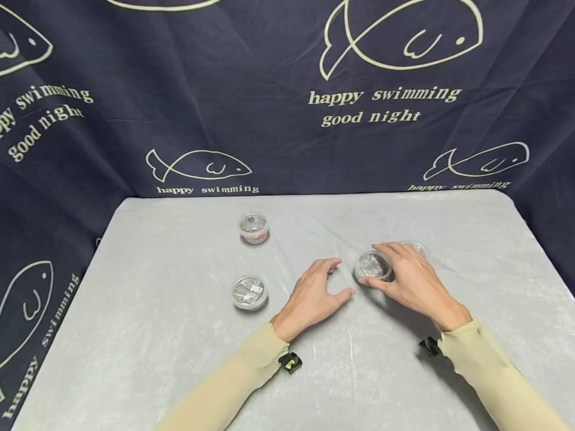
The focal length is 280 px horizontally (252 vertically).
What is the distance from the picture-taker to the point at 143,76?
0.46 metres

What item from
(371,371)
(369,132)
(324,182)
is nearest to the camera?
(371,371)

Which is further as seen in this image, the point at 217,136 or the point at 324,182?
the point at 324,182

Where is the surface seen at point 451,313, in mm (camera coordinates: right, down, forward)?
(237, 157, 406)

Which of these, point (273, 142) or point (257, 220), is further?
point (257, 220)

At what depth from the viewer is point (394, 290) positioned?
0.46 metres

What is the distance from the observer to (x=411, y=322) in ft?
1.74

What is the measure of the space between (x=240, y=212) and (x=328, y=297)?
347 mm

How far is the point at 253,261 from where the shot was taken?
62.1 centimetres

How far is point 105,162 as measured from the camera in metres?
0.64

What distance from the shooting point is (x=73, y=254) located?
0.59 m

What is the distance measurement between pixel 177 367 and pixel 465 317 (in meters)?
0.48

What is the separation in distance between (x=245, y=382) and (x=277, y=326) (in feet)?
0.31

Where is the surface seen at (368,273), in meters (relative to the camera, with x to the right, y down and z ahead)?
(0.152, 0.120, 0.527)

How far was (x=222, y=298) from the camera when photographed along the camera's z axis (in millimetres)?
570

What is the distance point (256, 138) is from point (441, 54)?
336 millimetres

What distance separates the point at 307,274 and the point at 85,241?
506mm

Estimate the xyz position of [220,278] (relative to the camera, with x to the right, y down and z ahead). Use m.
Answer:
(-0.141, 0.148, 0.597)

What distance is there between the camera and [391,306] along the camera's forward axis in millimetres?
546

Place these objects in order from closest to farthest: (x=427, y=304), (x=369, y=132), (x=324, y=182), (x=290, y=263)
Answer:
(x=427, y=304)
(x=369, y=132)
(x=290, y=263)
(x=324, y=182)

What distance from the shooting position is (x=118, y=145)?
1.942 feet

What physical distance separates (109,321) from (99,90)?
18.61 inches
